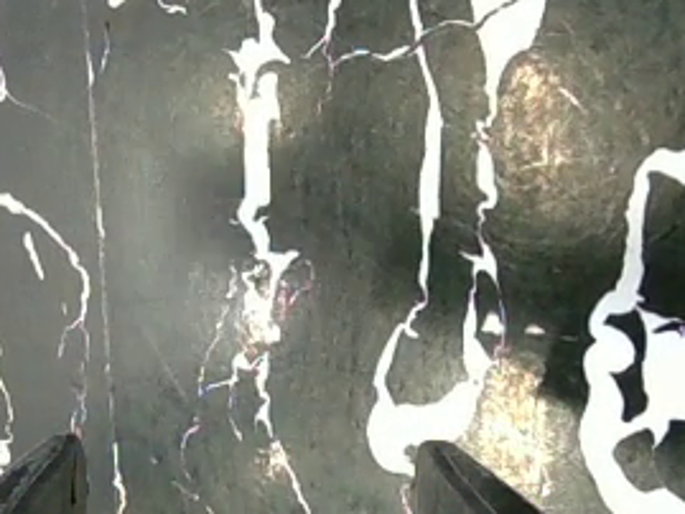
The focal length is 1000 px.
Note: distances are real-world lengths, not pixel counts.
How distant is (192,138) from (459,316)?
0.205 feet

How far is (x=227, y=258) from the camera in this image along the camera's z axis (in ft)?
0.632

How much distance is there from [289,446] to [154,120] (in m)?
0.069

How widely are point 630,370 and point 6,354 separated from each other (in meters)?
0.150

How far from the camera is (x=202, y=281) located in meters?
0.198

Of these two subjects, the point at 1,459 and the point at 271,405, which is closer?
the point at 271,405

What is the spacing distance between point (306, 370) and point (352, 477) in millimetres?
22

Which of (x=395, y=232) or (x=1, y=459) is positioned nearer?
(x=395, y=232)

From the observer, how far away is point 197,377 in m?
0.204

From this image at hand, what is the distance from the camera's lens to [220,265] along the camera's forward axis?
0.194 metres

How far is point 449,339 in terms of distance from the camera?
170 millimetres

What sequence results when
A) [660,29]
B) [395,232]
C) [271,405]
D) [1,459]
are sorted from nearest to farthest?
1. [660,29]
2. [395,232]
3. [271,405]
4. [1,459]

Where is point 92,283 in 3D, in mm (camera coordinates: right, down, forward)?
(-55, 6, 215)

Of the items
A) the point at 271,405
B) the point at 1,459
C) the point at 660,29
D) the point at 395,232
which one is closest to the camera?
the point at 660,29

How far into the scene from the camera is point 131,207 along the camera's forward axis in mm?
204

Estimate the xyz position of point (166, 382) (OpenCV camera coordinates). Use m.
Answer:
(-0.038, 0.027, 0.209)

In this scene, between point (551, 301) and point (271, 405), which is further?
point (271, 405)

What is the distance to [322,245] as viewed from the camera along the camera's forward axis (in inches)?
7.11

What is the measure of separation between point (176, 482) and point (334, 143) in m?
0.087

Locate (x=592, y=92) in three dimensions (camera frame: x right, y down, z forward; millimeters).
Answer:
(36, -23, 149)

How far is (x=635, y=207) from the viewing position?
14.9 cm

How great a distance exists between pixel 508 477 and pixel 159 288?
0.081 metres

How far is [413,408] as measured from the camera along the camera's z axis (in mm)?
177
